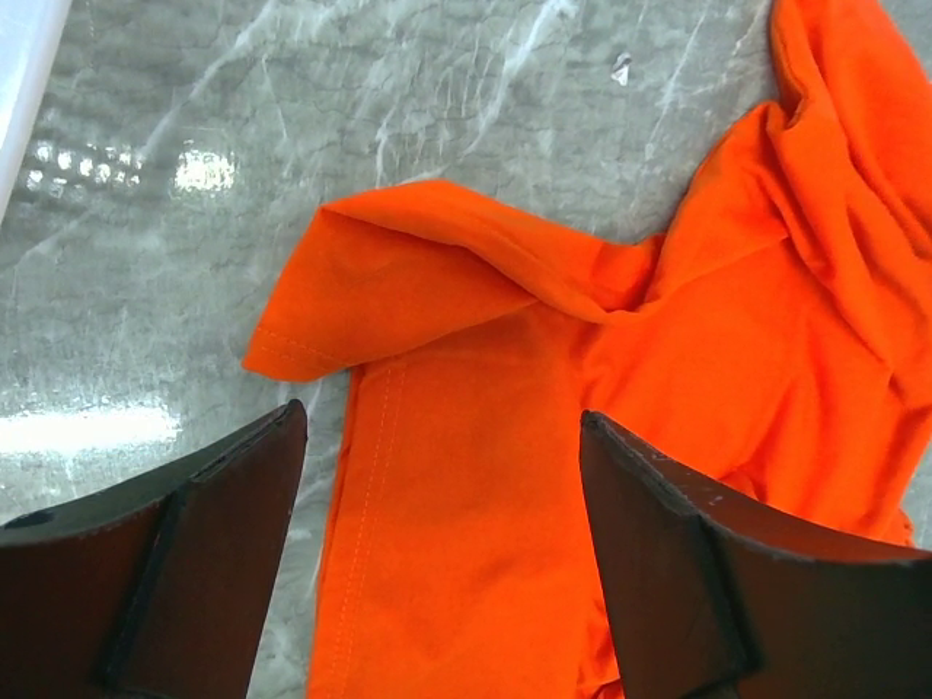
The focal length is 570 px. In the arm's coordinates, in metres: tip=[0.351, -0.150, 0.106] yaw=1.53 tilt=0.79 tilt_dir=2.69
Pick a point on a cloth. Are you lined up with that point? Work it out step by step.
Cloth: pixel (752, 338)
Where the gripper would land if lowered vertically: (373, 364)
Error right in the picture ≈ 0.203 m
Error up in the picture ≈ 0.000 m
Picture right, in the arm's axes = (cos(yaw), sin(yaw)) = (cos(1.53), sin(1.53)) = (0.041, 0.999)
Picture up, in the arm's axes = (-sin(yaw), cos(yaw)) = (-0.999, 0.041)
Move = error right * picture right + error up * picture up = 0.203 * (0.041, 0.999) + 0.000 * (-0.999, 0.041) = (0.008, 0.203) m
Goal = tip + move = (0.351, -0.150) + (0.008, 0.203) = (0.359, 0.053) m
Distance to move = sqrt(0.008^2 + 0.203^2) = 0.203 m
Lined up (within 0.02 m)? 0.203 >= 0.02, so no
